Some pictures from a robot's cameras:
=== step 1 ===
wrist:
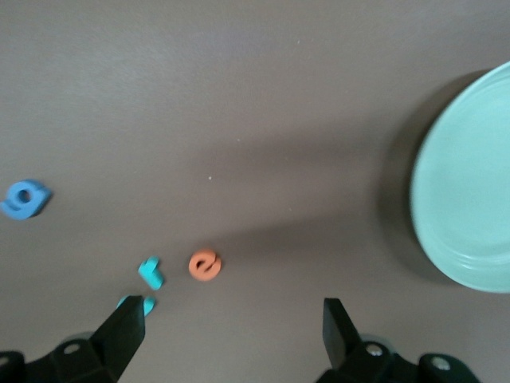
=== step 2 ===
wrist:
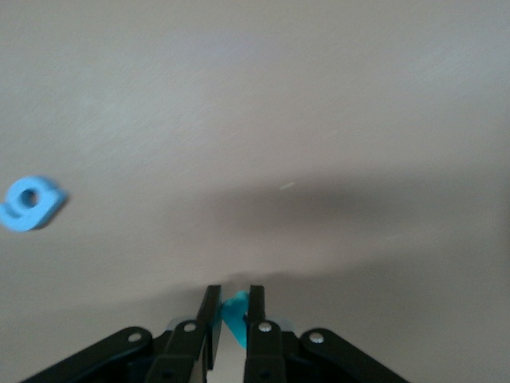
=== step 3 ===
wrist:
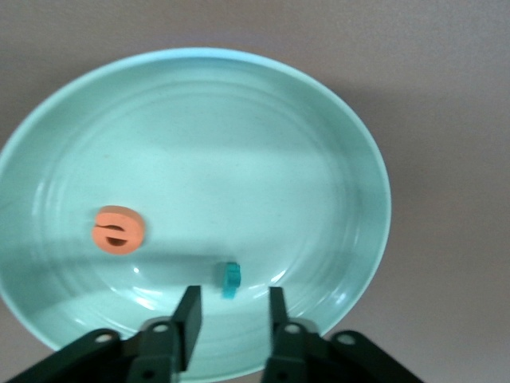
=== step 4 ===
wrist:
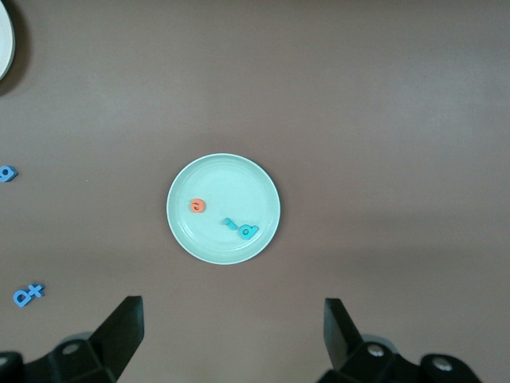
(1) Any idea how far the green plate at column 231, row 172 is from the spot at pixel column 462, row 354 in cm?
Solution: 57.7 centimeters.
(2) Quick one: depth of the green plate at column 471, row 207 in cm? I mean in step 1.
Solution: 26.9 centimeters.
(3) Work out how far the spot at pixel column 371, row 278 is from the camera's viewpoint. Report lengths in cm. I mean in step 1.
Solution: 28.9 centimeters.
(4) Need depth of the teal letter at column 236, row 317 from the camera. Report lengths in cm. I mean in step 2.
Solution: 15.1 centimeters.
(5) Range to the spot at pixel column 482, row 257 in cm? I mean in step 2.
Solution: 18.9 centimeters.
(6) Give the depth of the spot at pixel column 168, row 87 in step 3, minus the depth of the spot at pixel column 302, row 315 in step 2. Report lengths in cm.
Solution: -5.9 centimeters.
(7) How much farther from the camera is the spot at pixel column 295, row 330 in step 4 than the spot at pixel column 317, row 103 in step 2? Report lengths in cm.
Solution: 42.5 centimeters.
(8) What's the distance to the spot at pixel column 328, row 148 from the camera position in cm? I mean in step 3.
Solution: 16.0 centimeters.
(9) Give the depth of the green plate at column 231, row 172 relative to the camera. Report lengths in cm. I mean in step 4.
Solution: 54.7 centimeters.
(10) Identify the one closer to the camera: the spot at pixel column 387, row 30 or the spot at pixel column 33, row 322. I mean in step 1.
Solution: The spot at pixel column 387, row 30.
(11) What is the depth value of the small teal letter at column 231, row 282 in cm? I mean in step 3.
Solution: 18.3 centimeters.
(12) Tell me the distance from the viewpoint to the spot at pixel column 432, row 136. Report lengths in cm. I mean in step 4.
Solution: 54.1 centimeters.
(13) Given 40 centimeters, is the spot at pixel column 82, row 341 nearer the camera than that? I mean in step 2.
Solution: Yes.
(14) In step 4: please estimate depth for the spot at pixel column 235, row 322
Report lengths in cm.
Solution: 60.0 centimeters.
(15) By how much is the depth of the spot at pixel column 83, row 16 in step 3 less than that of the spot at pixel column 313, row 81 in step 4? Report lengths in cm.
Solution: 40.1 centimeters.
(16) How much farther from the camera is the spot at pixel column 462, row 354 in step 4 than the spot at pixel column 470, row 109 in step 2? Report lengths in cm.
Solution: 42.5 centimeters.
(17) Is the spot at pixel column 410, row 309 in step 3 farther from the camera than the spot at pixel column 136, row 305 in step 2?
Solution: Yes.
